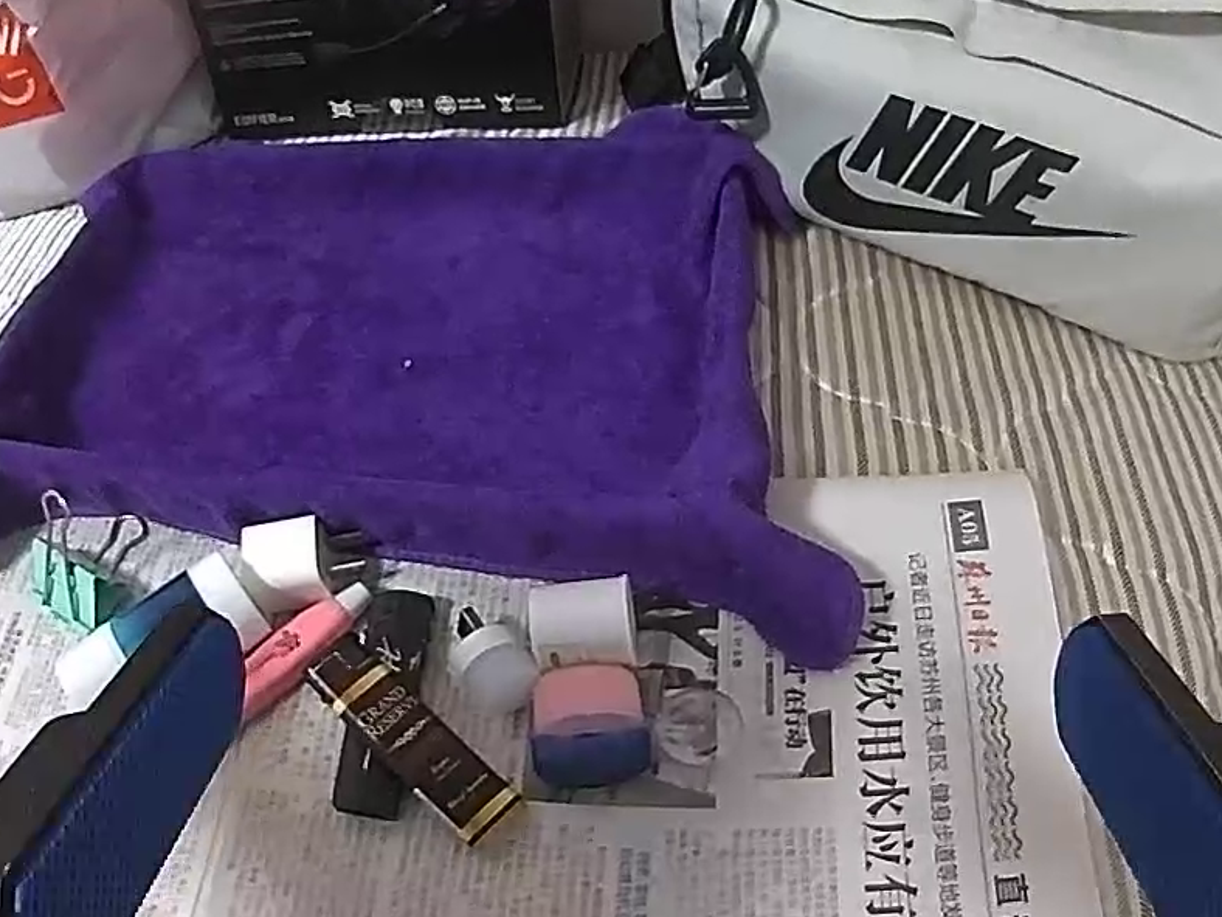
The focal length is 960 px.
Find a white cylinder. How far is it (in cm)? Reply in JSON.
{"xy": [582, 615], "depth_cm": 28.6}
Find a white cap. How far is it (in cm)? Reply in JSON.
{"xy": [489, 661], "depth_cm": 28.1}
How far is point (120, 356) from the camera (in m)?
0.404
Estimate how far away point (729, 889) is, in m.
0.242
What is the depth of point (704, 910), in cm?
23.8
